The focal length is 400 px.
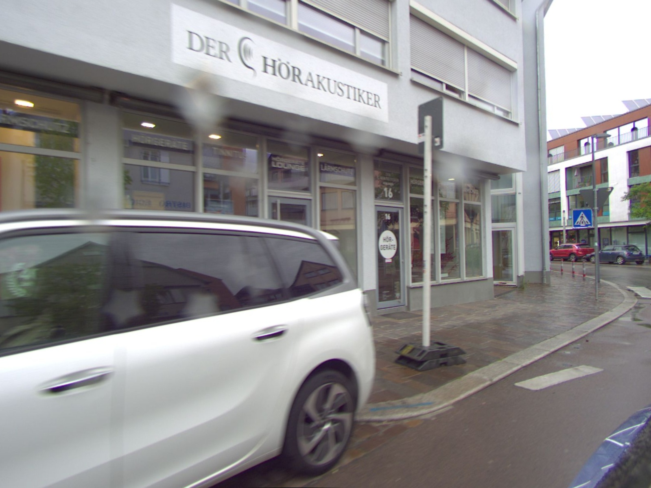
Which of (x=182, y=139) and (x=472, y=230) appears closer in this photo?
(x=182, y=139)

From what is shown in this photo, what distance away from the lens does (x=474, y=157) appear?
947 cm

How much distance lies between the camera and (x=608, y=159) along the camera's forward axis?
1596 inches

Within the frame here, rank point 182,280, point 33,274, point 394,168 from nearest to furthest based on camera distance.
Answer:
1. point 33,274
2. point 182,280
3. point 394,168

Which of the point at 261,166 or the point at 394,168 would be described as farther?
the point at 394,168

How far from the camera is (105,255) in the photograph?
5.94 ft

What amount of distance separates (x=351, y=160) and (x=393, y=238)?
1900mm

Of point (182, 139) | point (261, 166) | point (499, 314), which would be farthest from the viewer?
point (499, 314)

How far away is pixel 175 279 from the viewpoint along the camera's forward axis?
352 centimetres

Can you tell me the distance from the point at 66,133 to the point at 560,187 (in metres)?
49.0

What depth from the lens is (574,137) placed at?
44593mm

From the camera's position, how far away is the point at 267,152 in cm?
670

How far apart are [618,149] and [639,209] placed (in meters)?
9.74

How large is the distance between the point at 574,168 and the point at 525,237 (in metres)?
33.4

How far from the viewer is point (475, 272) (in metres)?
12.0

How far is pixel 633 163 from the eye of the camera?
1450 inches

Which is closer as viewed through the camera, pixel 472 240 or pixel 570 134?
pixel 472 240

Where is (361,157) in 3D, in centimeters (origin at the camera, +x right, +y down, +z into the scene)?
(73, -171, 830)

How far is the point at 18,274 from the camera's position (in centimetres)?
149

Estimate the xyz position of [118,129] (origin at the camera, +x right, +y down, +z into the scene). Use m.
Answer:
(-2.74, -1.47, 5.13)

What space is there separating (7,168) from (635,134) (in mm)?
44666

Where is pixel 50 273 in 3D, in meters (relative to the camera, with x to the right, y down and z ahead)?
(-1.20, 0.12, 1.68)

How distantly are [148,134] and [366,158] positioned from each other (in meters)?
4.43
